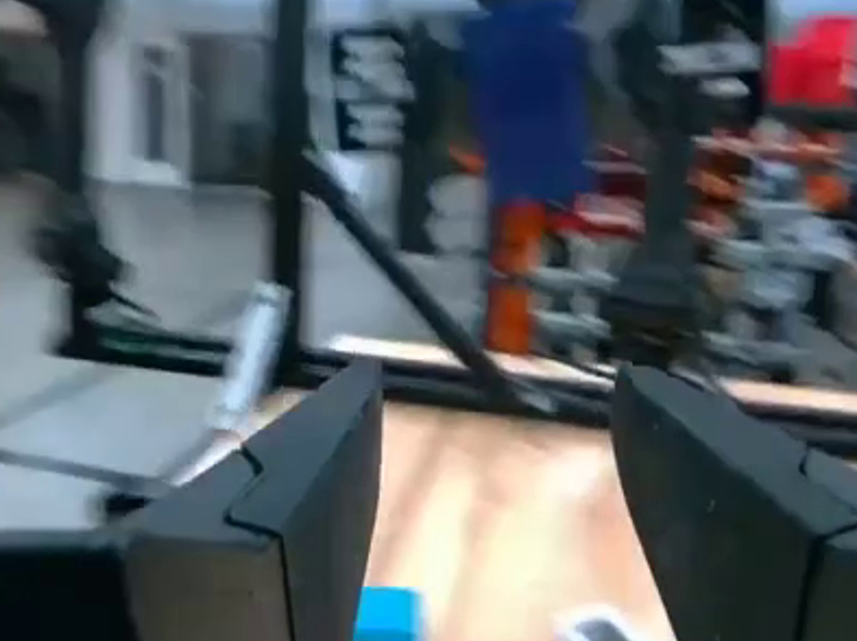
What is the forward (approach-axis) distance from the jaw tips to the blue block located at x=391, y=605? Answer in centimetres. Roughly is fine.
Something like 20 cm.
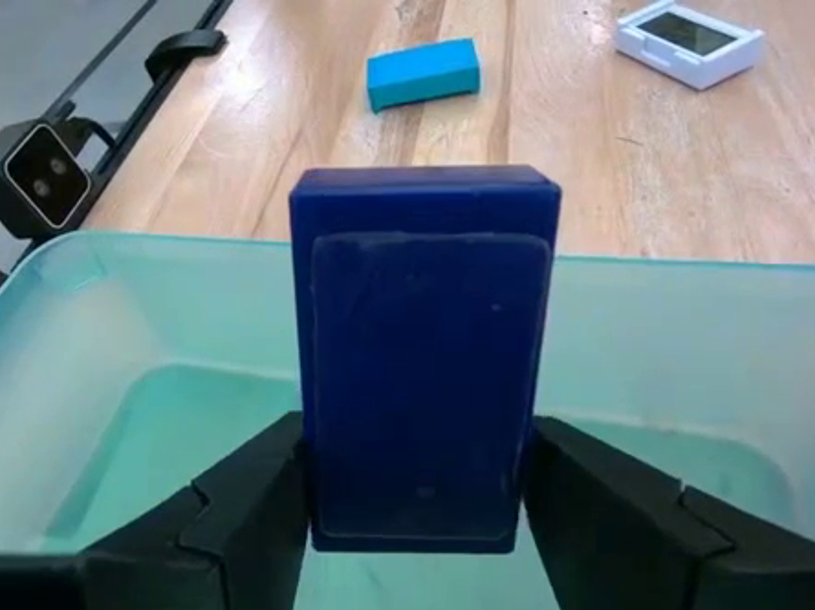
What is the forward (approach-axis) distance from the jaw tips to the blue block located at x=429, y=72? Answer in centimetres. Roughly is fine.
Something like 25 cm.
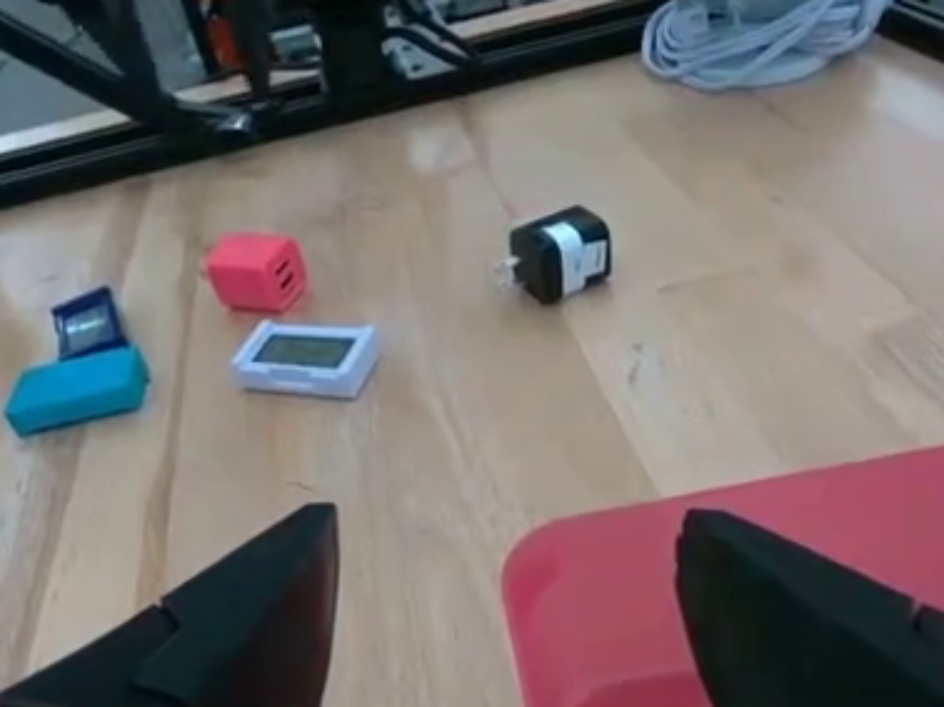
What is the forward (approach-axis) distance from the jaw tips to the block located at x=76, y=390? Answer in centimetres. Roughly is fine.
Something like 26 cm.
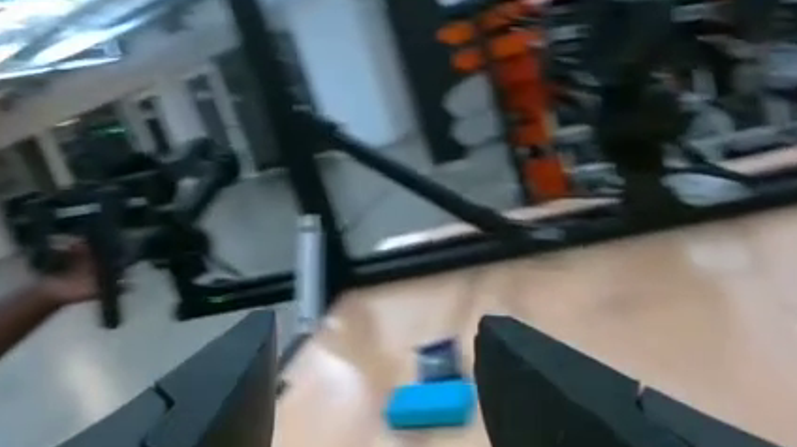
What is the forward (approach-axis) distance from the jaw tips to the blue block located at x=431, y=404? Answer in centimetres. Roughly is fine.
Something like 26 cm.
